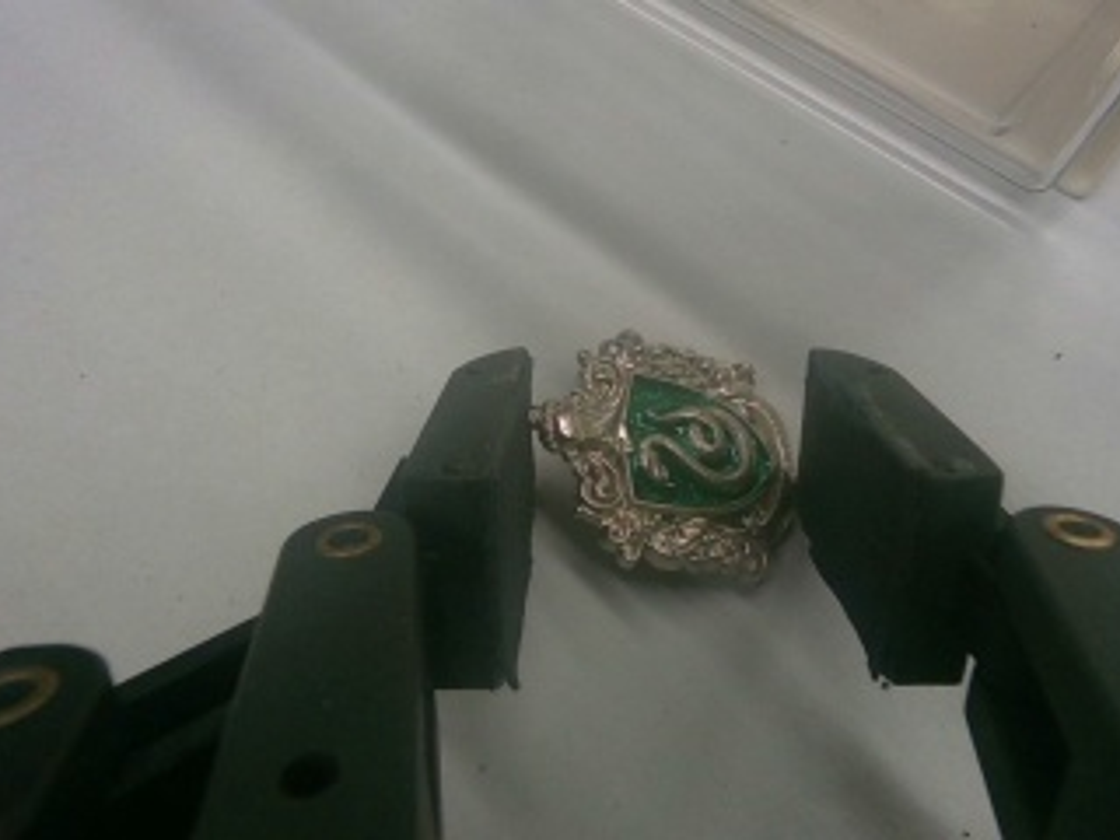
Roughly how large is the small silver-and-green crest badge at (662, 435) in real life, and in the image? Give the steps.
True span ≈ 3.6 cm
Opposite edges: (612, 340), (737, 578)
Span in the image = √((737 − 612)² + (578 − 340)²) = 269 px
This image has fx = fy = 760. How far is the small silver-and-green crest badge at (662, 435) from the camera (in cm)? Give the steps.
Distance = focal length × true span ÷ span in the image = 760 × 3.6 ÷ 269 = 10.2 cm
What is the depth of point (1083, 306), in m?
0.130
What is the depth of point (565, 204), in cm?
13.4
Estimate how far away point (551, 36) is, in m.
0.154
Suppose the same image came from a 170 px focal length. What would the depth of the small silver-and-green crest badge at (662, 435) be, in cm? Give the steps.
Distance = focal length × true span ÷ span in the image = 170 × 3.6 ÷ 269 = 2.3 cm
